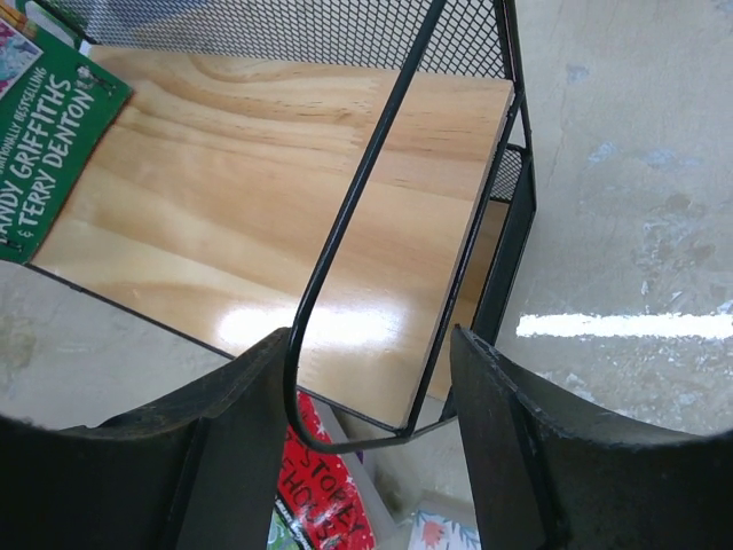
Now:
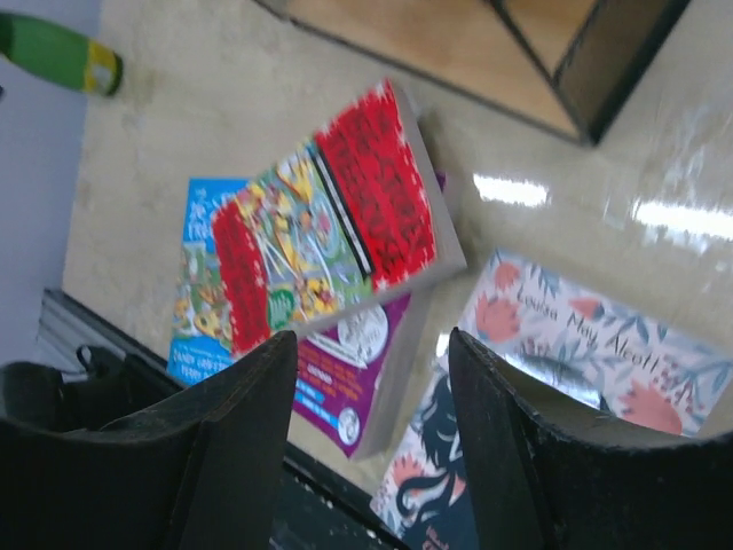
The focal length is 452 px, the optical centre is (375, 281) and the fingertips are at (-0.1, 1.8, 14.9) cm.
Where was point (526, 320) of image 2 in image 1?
out of view
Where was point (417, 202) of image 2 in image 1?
[346, 487]
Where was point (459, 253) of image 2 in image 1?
[389, 520]
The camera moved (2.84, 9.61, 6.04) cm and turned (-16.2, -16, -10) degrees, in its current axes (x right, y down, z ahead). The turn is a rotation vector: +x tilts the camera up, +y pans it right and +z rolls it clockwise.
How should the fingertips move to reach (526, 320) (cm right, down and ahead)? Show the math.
Same point in image 1: out of view, so can't triangulate
Depth by eye ~ 24.9 cm
Right of the camera = (x - centre x) * depth / focal length = (526 - 375) * 24.9 / 452 = 8.3 cm
Down from the camera = (y - centre y) * depth / focal length = (320 - 281) * 24.9 / 452 = 2.1 cm
Offset = (right, down, depth) - fingertips = (8.3, 2.1, 24.9) - (-0.1, 1.8, 14.9) = (8.4, 0.3, 10.0) cm
Between the fingers? no
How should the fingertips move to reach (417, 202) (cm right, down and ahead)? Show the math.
Same point in image 1: (346, 487)
Lens distortion: small
With the camera's turn undone = (346, 487) rotated by (16.2, 16, 10) degrees = (449, 352)
Shift in y = 352 - 202 = 150 px
Pixels from centre = 352 - 281 = 71 px
Depth = (focal length * move down - pixels from centre * move ahead) / shift = (452 * 9.61 - 71 * 6.04) / 150 = (4343.72 - 428.84) / 150 = 3914.88 / 150 = 26.1 cm
Right of the camera = (x - centre x) * depth / focal length = (417 - 375) * 26.1 / 452 = 2.4 cm
Down from the camera = (y - centre y) * depth / focal length = (202 - 281) * 26.1 / 452 = -4.6 cm
Offset = (right, down, depth) - fingertips = (2.4, -4.6, 26.1) - (-0.1, 1.8, 14.9) = (2.5, -6.4, 11.2) cm
Between the fingers? no
